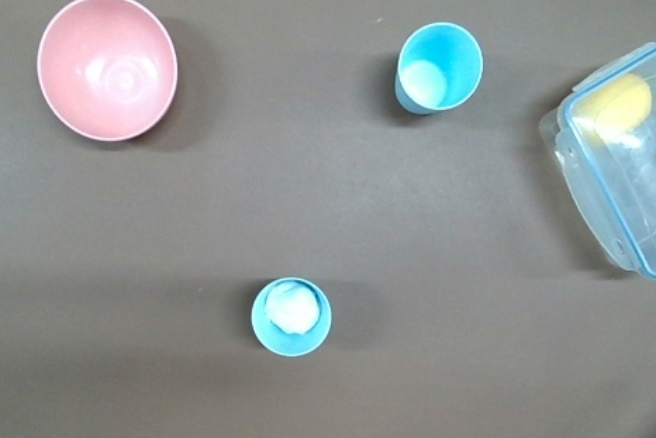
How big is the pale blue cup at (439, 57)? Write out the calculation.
Actual size ≈ 8.4 cm
Edge pixels: (439, 23), (439, 110)
Size in pixels = 110 - 23 = 87 px
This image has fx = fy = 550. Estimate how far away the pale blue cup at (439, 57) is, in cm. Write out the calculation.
Depth = focal length × actual size / size in pixels = 550 × 8.4 / 87 = 53.1 cm
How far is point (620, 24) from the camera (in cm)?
55.6
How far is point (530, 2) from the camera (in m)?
0.55
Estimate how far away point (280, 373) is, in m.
0.62
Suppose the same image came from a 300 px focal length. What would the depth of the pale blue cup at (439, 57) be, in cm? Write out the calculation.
Depth = focal length × actual size / size in pixels = 300 × 8.4 / 87 = 29.0 cm
